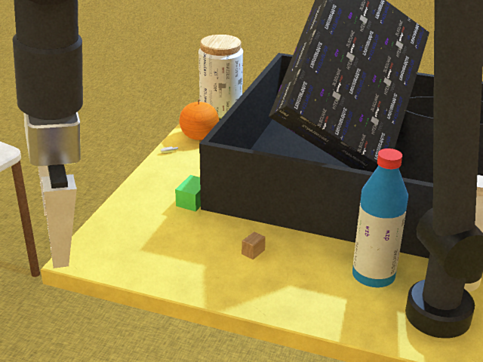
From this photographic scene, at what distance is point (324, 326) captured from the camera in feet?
2.965

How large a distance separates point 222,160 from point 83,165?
1.962 meters

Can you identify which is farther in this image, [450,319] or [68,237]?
[450,319]

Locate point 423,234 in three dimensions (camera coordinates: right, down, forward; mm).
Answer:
(222, 66, 859)

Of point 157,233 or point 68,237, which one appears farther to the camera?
point 157,233

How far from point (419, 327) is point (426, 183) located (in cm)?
20.2

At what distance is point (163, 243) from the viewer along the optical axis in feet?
3.449

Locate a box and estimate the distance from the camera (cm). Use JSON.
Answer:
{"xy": [351, 79], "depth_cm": 106.6}

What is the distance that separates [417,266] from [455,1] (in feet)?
1.492

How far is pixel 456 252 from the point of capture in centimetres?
81.6

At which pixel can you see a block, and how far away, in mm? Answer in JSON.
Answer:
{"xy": [189, 194], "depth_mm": 1112}

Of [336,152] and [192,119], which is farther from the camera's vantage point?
[192,119]

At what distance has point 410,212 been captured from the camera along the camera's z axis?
0.998 metres

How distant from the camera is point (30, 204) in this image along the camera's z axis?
105.37 inches

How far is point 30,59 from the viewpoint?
56.0cm

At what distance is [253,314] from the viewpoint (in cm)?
92.2

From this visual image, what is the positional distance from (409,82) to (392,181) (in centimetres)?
28.5

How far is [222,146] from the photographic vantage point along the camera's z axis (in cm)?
105.8

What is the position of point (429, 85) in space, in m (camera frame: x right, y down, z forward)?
(0.346, -0.176, 1.304)
